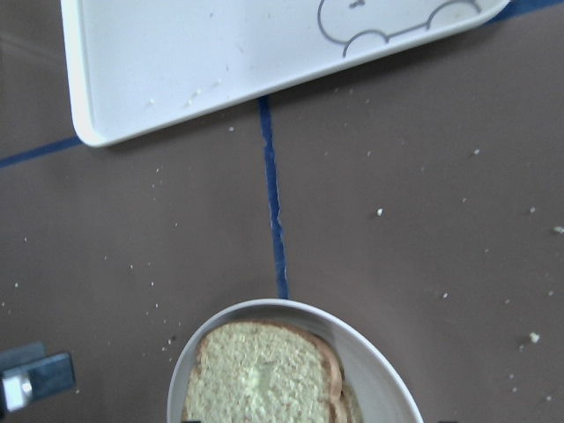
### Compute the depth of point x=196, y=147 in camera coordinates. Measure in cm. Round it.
34

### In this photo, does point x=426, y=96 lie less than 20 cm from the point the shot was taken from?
no

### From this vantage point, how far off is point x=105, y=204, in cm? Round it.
39

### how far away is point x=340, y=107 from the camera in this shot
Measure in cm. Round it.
29

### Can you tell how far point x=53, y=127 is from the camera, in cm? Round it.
42

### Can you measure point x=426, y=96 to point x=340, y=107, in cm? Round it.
6

